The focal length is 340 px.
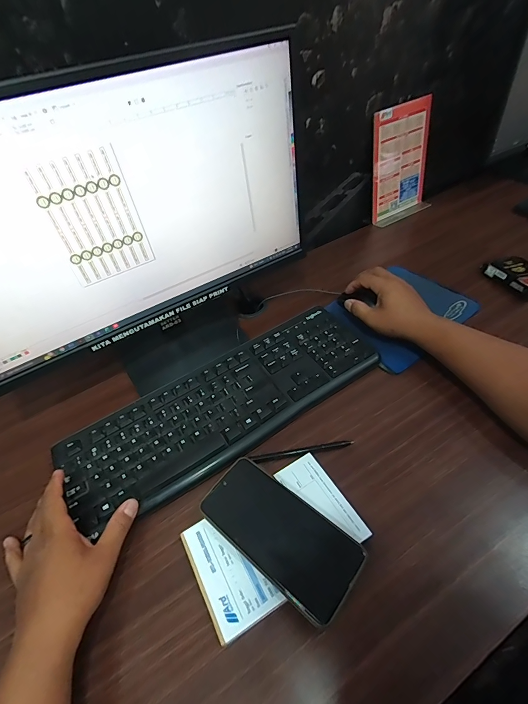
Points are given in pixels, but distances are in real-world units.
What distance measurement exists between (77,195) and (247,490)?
369 millimetres

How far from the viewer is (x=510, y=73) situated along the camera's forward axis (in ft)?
2.10

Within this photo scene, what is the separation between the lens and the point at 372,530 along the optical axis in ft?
1.14

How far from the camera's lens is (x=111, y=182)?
376mm

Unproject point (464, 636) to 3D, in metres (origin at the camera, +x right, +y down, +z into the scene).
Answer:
(0.165, 0.235, 0.282)

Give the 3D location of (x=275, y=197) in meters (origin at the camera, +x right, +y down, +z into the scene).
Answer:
(0.017, -0.224, 0.495)

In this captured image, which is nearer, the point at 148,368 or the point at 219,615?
the point at 219,615

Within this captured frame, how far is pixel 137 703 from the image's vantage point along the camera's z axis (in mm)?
282

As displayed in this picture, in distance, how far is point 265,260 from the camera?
0.55 meters

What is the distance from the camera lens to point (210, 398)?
46.4 cm

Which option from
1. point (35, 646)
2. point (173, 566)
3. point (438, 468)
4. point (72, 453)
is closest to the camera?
point (35, 646)

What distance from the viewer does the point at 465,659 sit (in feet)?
0.89

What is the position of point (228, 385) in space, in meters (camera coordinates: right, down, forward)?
(-0.050, 0.046, 0.475)

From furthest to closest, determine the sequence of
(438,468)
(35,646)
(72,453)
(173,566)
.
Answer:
(72,453) > (438,468) > (173,566) > (35,646)

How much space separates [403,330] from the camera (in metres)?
0.48

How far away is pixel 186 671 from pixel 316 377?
1.071 ft

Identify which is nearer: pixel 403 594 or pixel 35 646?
pixel 35 646

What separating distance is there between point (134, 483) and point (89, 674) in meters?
0.16

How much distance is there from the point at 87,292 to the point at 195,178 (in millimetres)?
195

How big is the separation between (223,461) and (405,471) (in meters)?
0.21

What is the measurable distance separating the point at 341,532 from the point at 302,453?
95 mm

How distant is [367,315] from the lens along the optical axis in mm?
506

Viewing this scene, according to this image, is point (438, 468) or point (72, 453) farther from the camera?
point (72, 453)
